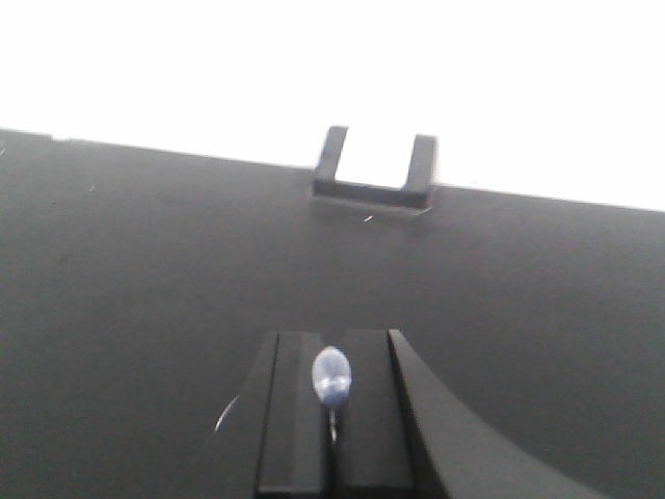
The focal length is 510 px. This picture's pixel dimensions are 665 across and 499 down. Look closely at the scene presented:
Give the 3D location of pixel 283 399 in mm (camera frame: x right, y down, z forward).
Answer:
(-9, 30, 94)

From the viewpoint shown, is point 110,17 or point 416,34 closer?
point 416,34

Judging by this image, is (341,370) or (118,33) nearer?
(341,370)

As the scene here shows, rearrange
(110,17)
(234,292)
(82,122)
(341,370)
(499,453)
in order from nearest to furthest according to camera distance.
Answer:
(499,453) → (341,370) → (234,292) → (110,17) → (82,122)

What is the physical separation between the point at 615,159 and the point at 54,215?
68.3 centimetres

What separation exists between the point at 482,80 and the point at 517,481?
0.633 meters

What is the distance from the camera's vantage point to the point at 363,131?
688 mm

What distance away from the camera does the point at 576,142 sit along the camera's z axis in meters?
0.649

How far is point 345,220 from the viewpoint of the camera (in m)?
0.615

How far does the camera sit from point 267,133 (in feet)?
2.436

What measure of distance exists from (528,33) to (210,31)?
1.316 ft

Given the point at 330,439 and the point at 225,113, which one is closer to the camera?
the point at 330,439

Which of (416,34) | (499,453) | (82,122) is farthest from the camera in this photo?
(82,122)

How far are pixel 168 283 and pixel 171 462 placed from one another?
202 millimetres

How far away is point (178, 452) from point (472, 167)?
52.1cm

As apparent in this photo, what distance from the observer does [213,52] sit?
0.702m

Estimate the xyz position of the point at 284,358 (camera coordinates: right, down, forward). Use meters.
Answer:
(-0.010, 0.026, 0.106)

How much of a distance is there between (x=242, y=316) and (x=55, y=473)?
0.178 m

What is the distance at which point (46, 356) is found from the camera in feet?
1.307

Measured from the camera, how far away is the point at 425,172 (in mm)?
653

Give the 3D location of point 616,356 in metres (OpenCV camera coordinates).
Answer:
(0.231, 0.100, 0.419)

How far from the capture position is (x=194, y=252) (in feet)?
1.774

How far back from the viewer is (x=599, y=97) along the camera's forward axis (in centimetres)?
61.7
